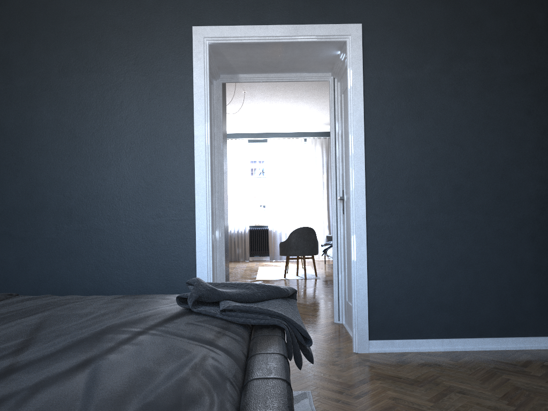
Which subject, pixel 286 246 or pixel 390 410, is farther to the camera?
pixel 286 246

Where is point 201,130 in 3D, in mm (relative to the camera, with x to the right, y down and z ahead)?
(-500, -567, 3271)

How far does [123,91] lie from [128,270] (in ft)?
4.07

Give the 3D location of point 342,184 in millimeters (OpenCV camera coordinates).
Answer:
(595, -251, 4141)

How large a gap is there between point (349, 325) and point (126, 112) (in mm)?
2381

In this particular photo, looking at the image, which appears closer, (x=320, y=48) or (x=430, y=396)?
(x=430, y=396)

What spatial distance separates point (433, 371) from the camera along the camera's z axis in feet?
9.36

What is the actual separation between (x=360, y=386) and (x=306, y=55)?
2.50 metres

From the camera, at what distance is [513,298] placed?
130 inches

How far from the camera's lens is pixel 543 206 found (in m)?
3.31

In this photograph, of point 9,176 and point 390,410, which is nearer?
point 390,410

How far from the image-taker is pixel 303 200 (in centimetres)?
1074

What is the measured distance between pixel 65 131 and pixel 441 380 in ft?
9.52

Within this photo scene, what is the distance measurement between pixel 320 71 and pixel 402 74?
105cm

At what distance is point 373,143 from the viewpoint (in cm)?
331

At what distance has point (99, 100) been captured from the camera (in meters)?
3.30

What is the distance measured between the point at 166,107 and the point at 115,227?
2.96ft

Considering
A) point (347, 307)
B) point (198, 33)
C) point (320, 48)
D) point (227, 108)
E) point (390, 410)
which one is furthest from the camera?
point (227, 108)

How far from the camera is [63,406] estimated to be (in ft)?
2.84

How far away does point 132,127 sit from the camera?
3.30 m

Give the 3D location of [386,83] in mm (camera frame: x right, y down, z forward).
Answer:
(784, -908, 3317)

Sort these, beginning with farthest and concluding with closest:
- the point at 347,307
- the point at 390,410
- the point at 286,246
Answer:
the point at 286,246
the point at 347,307
the point at 390,410

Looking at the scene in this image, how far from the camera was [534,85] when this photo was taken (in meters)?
3.32
